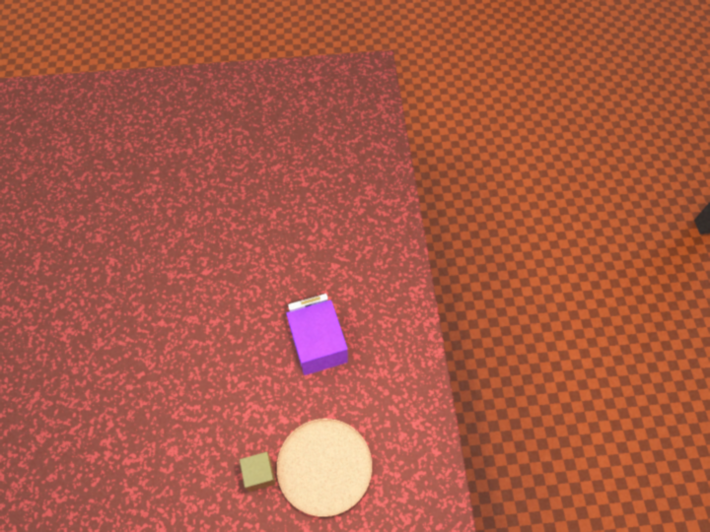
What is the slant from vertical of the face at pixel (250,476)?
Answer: Around 90 deg
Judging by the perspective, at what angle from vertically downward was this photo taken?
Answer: Around 28 deg
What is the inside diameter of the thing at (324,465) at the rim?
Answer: Around 0.15 m
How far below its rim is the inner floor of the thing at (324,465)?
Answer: Around 0.01 m
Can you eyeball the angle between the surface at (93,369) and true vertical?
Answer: Around 90 deg
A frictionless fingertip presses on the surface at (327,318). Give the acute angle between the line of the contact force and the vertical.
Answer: Around 0 deg
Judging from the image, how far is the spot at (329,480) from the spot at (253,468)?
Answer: Around 0.13 m
